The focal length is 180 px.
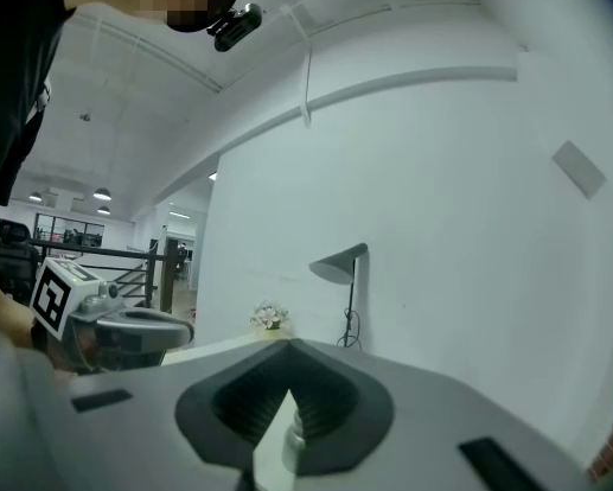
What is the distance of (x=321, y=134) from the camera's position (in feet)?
3.098

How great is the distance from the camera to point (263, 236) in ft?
3.451

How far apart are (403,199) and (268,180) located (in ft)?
2.650

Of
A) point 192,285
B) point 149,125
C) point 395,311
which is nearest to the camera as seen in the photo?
point 395,311

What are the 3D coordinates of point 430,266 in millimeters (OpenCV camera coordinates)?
(452, 71, 584)

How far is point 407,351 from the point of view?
0.566 m

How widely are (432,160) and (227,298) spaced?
140.6 cm

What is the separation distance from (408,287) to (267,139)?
1302mm

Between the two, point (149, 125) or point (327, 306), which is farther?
point (149, 125)

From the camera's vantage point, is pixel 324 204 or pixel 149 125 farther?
pixel 149 125

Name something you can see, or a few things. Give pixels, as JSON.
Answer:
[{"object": "bottle", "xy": [292, 442]}]

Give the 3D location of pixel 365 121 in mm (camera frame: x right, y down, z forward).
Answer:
(316, -638, 809)

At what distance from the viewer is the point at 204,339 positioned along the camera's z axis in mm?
1255

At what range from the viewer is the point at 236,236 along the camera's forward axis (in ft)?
3.937

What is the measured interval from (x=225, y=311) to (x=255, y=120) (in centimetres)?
151.1

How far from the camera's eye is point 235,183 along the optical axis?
1.327m

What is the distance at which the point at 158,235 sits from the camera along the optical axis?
3500 millimetres

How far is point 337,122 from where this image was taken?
0.901 m
